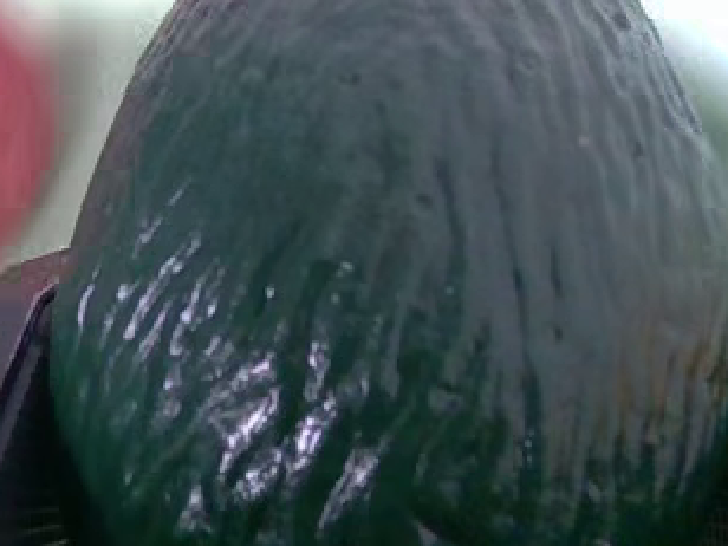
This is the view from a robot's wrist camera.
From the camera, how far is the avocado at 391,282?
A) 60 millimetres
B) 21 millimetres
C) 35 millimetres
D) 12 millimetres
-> A
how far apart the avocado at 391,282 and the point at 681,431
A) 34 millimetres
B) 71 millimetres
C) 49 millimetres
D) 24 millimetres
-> D
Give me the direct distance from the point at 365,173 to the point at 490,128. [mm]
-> 9 millimetres
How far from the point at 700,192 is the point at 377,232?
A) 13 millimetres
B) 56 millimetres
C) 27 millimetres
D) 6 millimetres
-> C
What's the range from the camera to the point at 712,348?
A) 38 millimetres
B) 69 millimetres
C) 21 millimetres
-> B
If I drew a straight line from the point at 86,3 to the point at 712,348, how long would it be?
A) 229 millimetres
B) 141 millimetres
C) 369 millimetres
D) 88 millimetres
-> B
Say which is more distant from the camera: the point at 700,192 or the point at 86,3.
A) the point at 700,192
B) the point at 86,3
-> B
